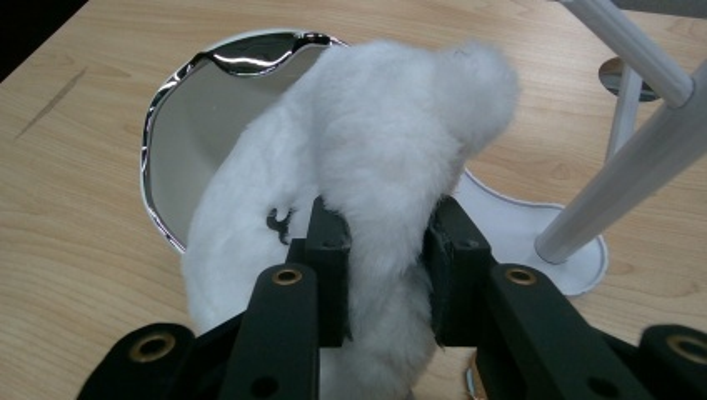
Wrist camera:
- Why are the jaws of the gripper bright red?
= The jaws of the gripper are not red; they are black.
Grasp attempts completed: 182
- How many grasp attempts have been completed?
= 182 grasp attempts
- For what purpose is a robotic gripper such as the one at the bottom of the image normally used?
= Grasping and moving objects
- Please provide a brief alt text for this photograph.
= A black gripper holds a fluffy white object above a wooden table.
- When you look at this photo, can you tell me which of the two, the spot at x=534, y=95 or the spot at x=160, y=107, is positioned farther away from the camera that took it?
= spot at x=534, y=95
